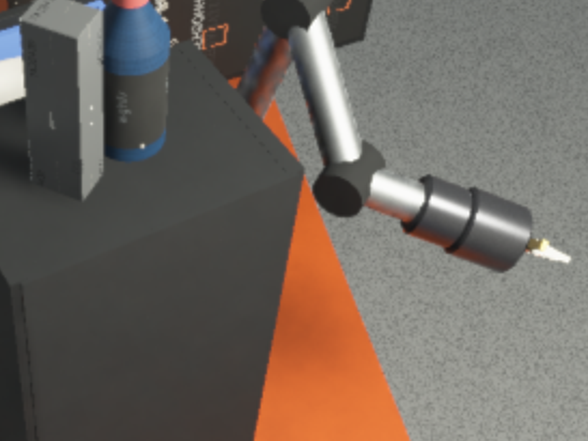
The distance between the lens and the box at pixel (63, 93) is 835 millimetres.
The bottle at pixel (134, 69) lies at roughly 880 millimetres from the camera.
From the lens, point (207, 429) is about 1201 millimetres away.
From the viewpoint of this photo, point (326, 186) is 1081 millimetres away.
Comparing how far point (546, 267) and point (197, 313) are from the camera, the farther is point (546, 267).
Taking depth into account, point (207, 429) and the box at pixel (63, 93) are 493 millimetres apart.
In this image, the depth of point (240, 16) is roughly 1557 millimetres.
